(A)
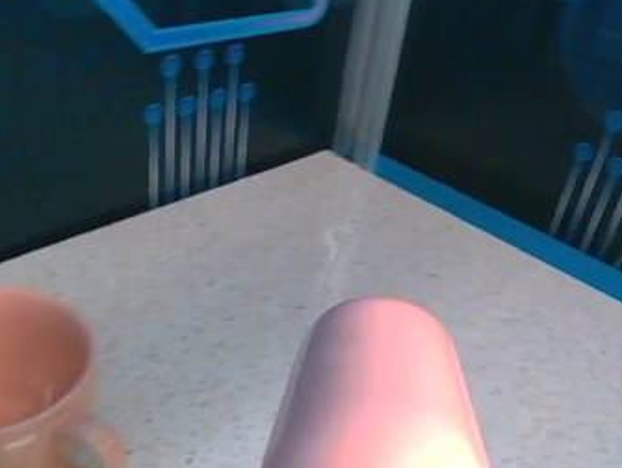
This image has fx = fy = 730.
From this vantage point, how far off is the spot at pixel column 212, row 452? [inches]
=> 17.1 inches
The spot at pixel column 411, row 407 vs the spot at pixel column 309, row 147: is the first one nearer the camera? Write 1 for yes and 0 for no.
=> 1
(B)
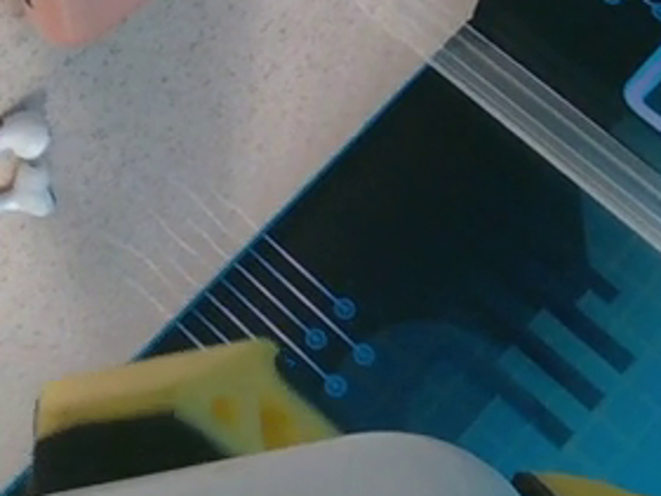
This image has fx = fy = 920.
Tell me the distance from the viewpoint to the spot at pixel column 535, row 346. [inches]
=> 32.3 inches
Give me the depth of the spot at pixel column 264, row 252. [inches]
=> 32.2 inches
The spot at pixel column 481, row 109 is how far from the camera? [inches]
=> 34.3 inches
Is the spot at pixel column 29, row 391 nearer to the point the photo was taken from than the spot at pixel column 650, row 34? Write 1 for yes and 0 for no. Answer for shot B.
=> 1
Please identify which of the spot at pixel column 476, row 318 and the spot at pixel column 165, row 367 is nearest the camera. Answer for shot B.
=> the spot at pixel column 165, row 367
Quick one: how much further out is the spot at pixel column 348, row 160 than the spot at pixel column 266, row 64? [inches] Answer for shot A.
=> 5.2 inches
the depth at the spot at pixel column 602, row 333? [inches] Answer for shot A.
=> 23.4 inches
